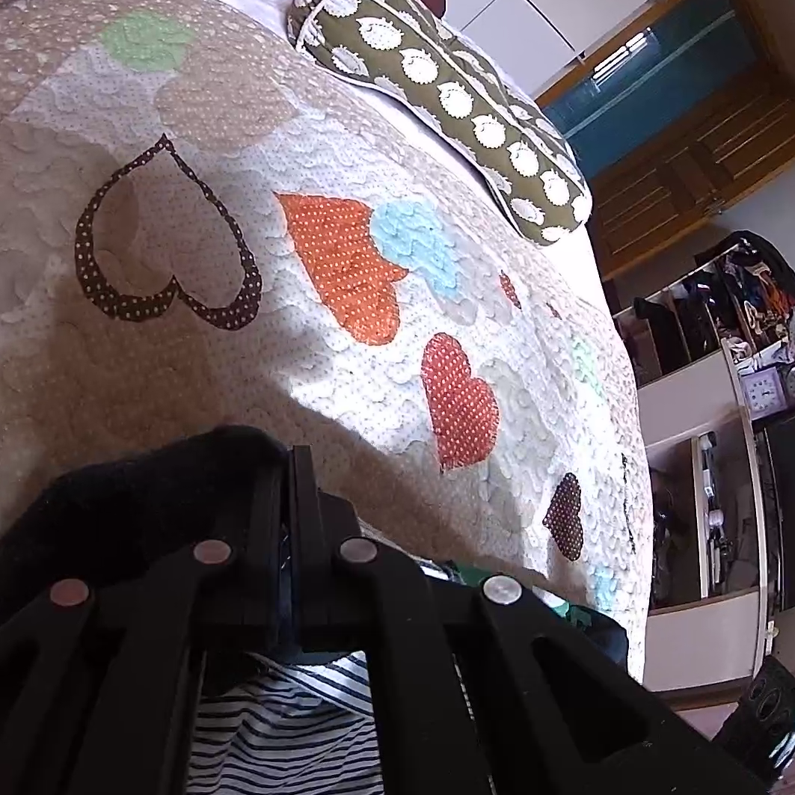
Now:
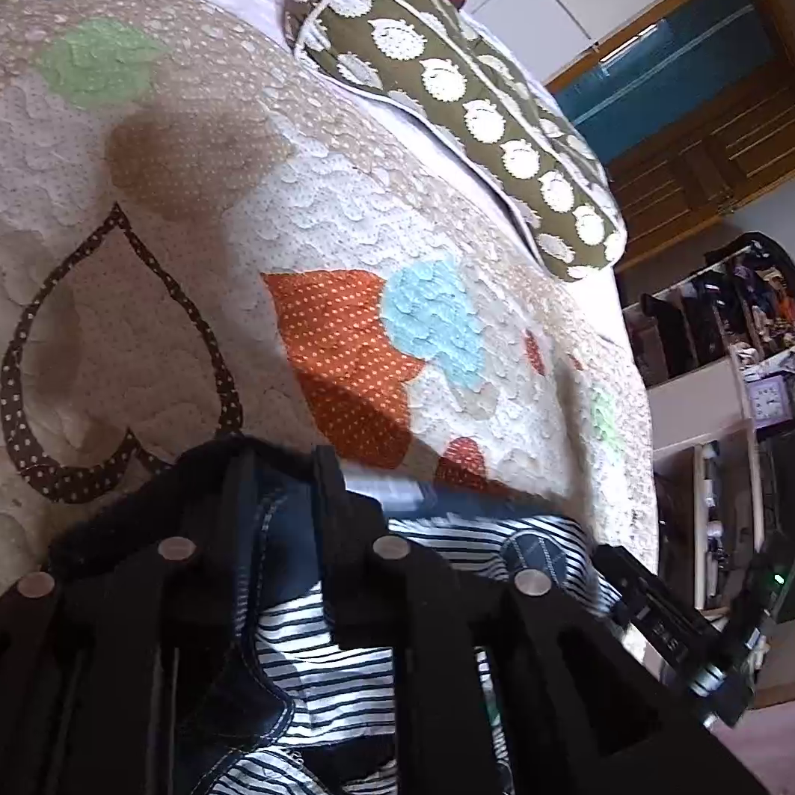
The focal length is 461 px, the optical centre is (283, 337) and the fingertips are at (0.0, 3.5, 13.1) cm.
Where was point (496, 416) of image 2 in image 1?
[476, 326]
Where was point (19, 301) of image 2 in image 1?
[92, 185]
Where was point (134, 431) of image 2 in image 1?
[177, 279]
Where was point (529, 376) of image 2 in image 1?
[505, 304]
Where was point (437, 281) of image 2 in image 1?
[417, 216]
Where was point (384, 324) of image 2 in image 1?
[373, 239]
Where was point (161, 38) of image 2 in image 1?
[192, 27]
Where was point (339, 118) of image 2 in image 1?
[333, 95]
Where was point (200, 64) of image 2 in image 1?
[222, 48]
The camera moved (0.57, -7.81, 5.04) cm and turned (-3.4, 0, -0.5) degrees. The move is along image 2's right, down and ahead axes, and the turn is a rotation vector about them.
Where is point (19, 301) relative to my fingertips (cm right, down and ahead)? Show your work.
In image 1: (92, 185)
Lens distortion: too large to triangulate
Depth ≈ 15.9 cm
Right of the camera ≈ -10.4 cm
Down from the camera ≈ -1.5 cm
Offset = (right, down, depth) - fingertips = (-10.4, -1.5, 15.9) - (0.0, 3.5, 13.1) = (-10.4, -5.0, 2.8) cm
Would closing now pinch that exact spot? no
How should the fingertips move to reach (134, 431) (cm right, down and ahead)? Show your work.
In image 1: (177, 279)
Lens distortion: small
Corrected for the turn = (177, 279) rotated by (3.4, 0, 0.5) degrees = (177, 250)
Parallax in y = 250 - 431 = -181 px
Pixels from centre = 250 - 337 = -87 px
Depth = (focal length * move down - pixels from centre * move ahead) / parallax = (461 * (-7.81) - (-87) * 5.04) / (-181) = (-3600.41 - (-438.48)) / (-181) = -3161.93 / (-181) = 17.5 cm
Right of the camera ≈ -6.0 cm
Down from the camera ≈ 3.8 cm
Offset = (right, down, depth) - fingertips = (-6.0, 3.8, 17.5) - (0.0, 3.5, 13.1) = (-6.0, 0.3, 4.4) cm
Would closing now pinch that exact spot? no
